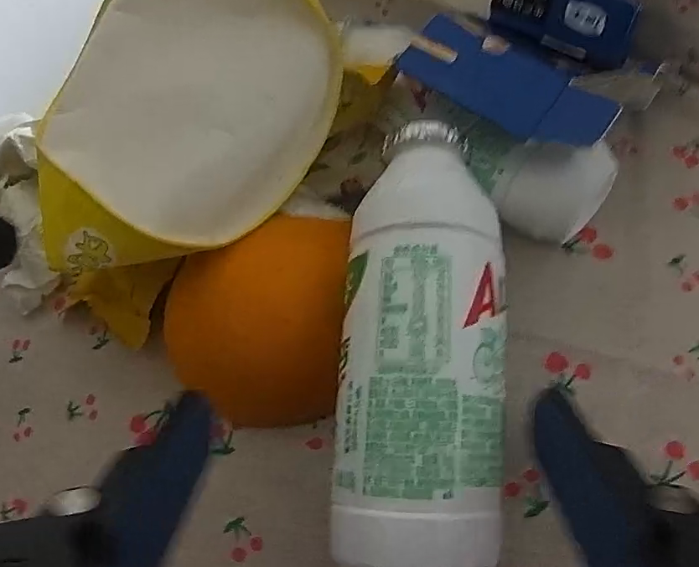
Estimate depth: the point at column 385, row 90. In centimetres, please. No need to be exact. Don't use digits. Answer: Fifteen centimetres.
What distance is there between the point at column 255, row 35 and the point at column 543, row 317, in centimetres? No need to be exact. Don't use digits. Answer: Eleven centimetres.
How far off is the point at column 453, row 277 from whoever took this picture, in centimetres? No need to be exact. Don't use digits. Answer: Eleven centimetres.
How far away from the viewer does the point at column 412, row 268 sit, in centimetres? No need to be exact. Don't use digits. Answer: Eleven centimetres.
How far off is the point at column 619, row 64 from whoever took this picture, in centimetres? No need to be exact. Don't use digits. Answer: Fourteen centimetres.
What's the depth of the point at column 255, row 35 in this frame, in centimetres? No need to be exact. Don't use digits. Answer: Thirteen centimetres.
